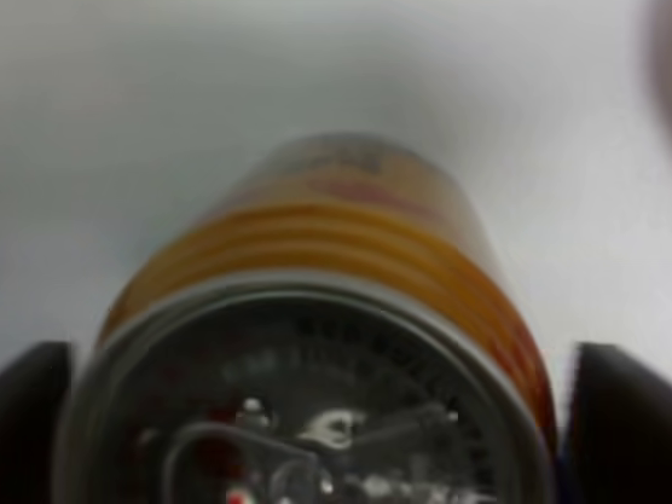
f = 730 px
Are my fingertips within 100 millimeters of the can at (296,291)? Yes
